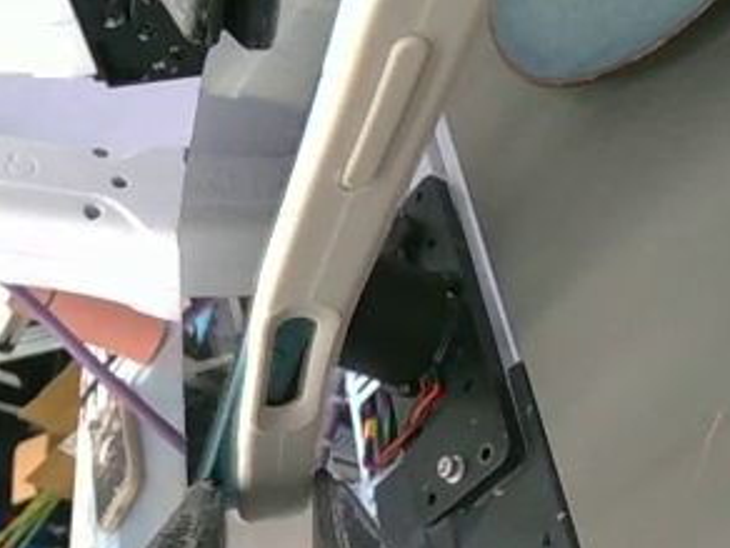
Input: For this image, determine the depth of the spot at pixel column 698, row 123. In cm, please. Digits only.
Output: 41.9
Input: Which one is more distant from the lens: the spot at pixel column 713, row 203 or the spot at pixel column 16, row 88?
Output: spot at pixel column 16, row 88
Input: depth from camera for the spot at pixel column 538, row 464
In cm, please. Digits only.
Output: 42.6
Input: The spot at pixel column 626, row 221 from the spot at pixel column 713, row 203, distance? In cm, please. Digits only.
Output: 4.5
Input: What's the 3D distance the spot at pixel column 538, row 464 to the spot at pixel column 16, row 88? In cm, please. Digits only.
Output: 51.6
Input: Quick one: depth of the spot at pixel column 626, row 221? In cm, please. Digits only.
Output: 43.5
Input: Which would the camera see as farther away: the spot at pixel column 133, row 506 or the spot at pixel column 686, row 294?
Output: spot at pixel column 133, row 506
